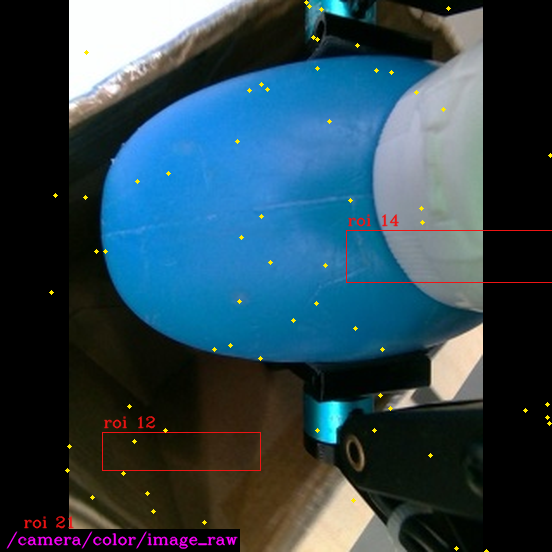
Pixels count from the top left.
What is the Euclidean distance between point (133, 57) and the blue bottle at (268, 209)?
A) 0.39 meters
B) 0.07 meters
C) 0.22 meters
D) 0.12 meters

C) 0.22 meters

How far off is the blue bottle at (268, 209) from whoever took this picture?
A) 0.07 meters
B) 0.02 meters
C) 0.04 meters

A) 0.07 meters

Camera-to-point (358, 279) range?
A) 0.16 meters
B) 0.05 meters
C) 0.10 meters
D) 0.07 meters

D) 0.07 meters

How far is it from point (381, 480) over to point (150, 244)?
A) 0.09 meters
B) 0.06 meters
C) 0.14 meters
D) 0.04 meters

B) 0.06 meters

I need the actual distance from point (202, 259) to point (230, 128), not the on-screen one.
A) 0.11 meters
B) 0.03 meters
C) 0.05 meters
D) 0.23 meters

B) 0.03 meters

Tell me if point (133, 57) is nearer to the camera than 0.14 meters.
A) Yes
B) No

B) No

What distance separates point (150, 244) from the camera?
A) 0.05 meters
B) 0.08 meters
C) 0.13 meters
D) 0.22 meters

B) 0.08 meters

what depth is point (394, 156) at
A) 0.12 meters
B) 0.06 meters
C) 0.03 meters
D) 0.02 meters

B) 0.06 meters

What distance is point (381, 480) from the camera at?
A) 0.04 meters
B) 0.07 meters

B) 0.07 meters

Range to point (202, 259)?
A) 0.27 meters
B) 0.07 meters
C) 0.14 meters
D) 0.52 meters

B) 0.07 meters

